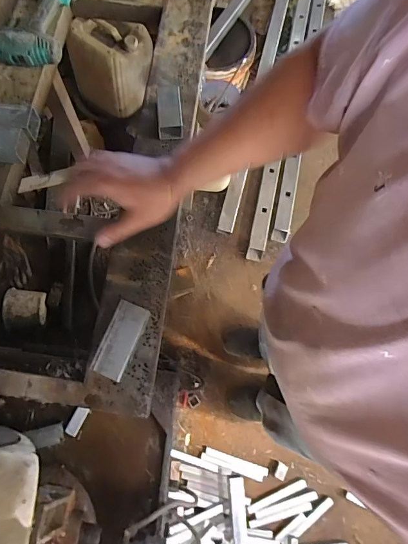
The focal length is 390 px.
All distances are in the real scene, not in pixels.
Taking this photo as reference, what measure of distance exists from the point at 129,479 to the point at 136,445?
0.05 metres

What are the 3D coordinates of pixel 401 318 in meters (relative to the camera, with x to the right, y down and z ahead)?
(0.124, 0.028, 0.260)

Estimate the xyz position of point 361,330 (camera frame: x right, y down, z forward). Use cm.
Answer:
(11.3, 4.0, 29.7)

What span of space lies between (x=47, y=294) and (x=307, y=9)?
1689 millimetres

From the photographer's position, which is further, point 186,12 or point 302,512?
point 302,512

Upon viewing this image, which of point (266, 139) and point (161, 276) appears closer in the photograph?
point (266, 139)

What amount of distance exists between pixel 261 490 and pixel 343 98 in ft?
4.14

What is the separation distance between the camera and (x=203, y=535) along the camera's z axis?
120.6cm

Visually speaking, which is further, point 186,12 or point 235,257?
point 235,257

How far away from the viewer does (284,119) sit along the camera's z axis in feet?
1.44

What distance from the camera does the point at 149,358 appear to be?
57.1 cm

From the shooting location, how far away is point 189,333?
4.535ft

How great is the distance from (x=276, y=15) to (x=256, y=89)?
1.60 meters

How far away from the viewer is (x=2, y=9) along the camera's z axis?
3.968 ft

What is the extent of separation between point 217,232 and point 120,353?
0.93m

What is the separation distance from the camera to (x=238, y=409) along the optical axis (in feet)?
4.40

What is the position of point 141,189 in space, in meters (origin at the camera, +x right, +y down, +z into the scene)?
(-0.076, -0.100, 0.451)

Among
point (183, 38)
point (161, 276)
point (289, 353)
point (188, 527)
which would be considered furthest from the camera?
point (188, 527)

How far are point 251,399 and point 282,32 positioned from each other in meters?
1.54

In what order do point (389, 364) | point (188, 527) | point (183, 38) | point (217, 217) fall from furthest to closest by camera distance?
point (217, 217) > point (188, 527) > point (183, 38) > point (389, 364)

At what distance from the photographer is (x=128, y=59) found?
1180 mm

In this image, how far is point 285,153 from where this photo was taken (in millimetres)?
467

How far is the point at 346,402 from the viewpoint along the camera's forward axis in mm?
349
